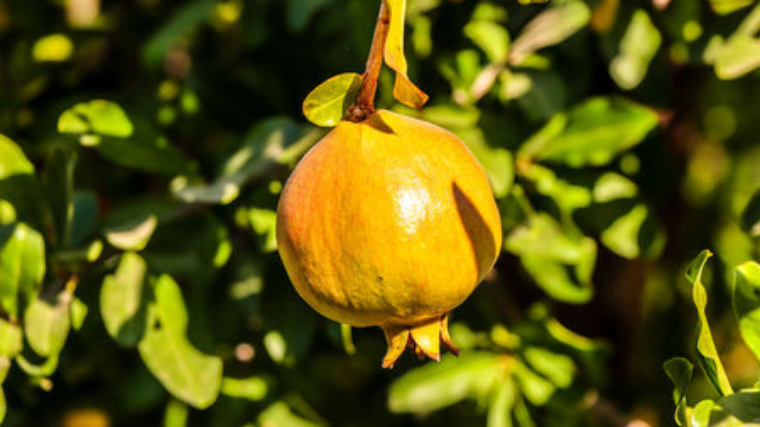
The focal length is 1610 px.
1. Planning a pinch grasp on the yellow fruit: how wide is it? Tell me briefly.
3.0 in or so.
